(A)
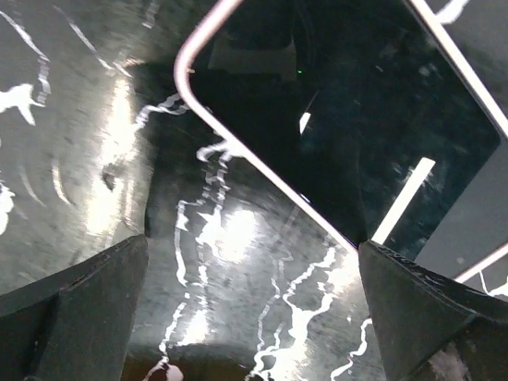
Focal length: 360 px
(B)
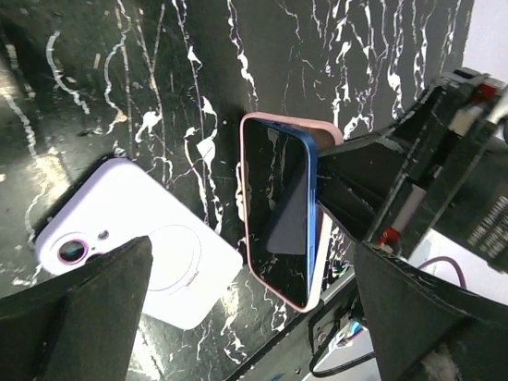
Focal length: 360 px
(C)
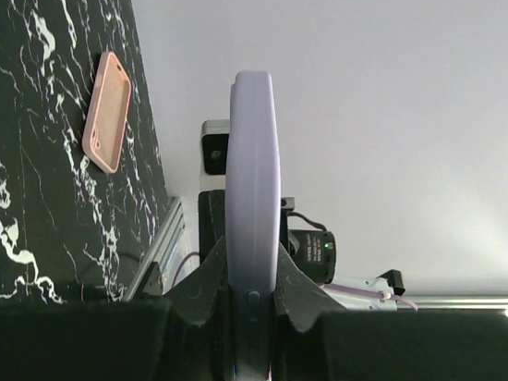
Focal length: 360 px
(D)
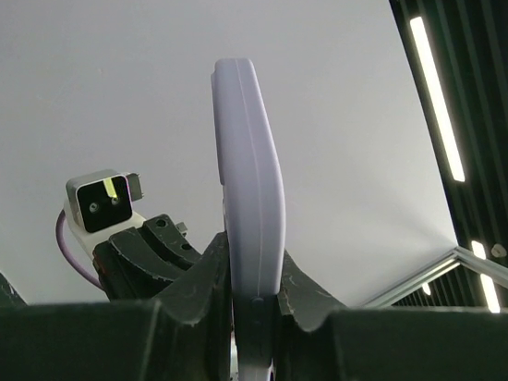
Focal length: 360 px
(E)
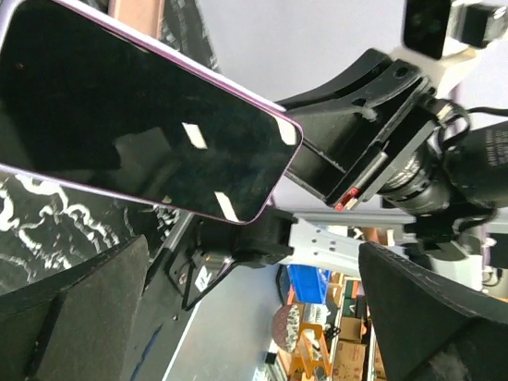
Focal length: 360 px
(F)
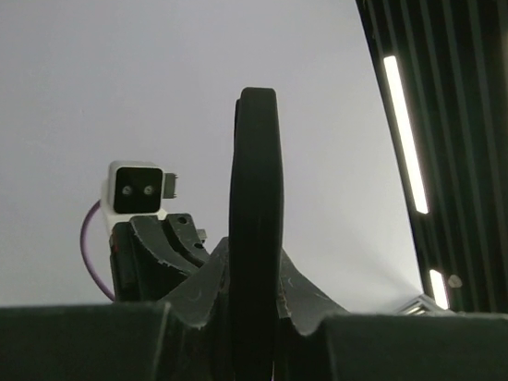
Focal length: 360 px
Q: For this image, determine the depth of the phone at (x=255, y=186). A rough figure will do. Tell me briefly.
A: Maybe 84mm.
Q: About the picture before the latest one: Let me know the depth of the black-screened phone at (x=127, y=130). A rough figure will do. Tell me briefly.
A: Roughly 156mm.
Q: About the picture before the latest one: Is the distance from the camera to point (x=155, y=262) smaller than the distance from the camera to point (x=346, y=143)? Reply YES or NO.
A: NO.
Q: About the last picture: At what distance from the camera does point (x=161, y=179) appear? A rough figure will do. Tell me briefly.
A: Somewhere near 316mm.
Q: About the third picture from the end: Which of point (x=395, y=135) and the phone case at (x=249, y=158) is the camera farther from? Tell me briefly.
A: Point (x=395, y=135), I'd say.
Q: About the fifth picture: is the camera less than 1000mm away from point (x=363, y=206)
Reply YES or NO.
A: YES.
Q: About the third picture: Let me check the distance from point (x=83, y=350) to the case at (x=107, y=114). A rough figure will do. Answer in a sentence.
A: It's about 498mm.
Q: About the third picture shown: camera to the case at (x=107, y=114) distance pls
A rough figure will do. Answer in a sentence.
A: That's 481mm.
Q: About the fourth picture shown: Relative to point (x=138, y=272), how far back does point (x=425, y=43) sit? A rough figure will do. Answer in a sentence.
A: It's 2024mm farther away.
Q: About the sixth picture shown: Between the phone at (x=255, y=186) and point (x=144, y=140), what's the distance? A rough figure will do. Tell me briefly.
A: About 661mm.
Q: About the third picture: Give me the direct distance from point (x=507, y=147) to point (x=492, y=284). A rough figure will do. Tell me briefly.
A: Around 376mm.
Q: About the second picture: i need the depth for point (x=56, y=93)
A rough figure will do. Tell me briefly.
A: Maybe 179mm.
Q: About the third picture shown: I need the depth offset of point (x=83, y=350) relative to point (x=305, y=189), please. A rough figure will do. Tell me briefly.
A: Around -757mm, I think.
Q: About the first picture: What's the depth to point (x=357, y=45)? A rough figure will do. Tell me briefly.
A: 125mm from the camera.
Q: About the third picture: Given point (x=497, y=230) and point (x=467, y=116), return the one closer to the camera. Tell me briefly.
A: Point (x=467, y=116), I think.
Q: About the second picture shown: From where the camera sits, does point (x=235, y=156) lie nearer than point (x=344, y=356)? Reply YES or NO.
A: YES.
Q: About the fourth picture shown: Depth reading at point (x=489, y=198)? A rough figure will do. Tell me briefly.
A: Depth: 2390mm.
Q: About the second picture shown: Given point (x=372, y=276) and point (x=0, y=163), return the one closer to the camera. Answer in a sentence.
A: It looks like point (x=372, y=276) is nearer.
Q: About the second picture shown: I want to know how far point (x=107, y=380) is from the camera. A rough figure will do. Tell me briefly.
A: 101mm or so.
